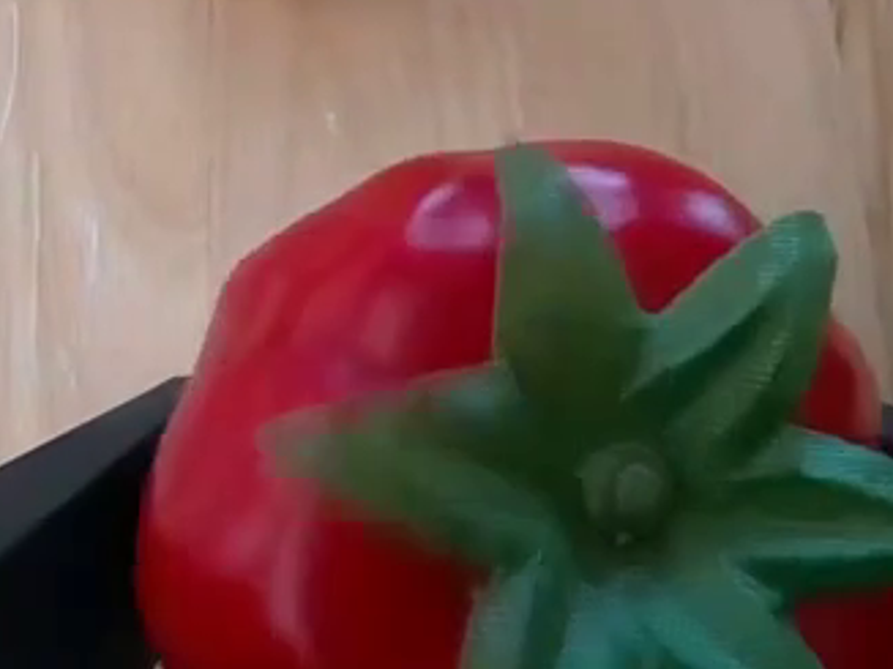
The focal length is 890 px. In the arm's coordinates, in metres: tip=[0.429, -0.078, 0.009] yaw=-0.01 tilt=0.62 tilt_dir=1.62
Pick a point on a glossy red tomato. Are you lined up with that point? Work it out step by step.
Glossy red tomato: pixel (435, 380)
Where the gripper would land if it went straight down: (496, 433)
Error right in the image ≈ -0.007 m
Error up in the image ≈ -0.001 m
Image right, in the arm's axes = (cos(yaw), sin(yaw)) = (cos(-0.01), sin(-0.01)) = (1.000, -0.010)
Image up, in the arm's axes = (-sin(yaw), cos(yaw)) = (0.010, 1.000)
Move = error right × image right + error up × image up = -0.007 × (1.000, -0.010) + (-0.001) × (0.010, 1.000) = (-0.007, -0.001) m
Target = tip + move = (0.429, -0.078) + (-0.007, -0.001) = (0.422, -0.079) m
Length of the move = √((-0.007)² + (-0.001)²) = 0.007 m
Lined up (within 0.02 m)? 0.007 < 0.02, so yes
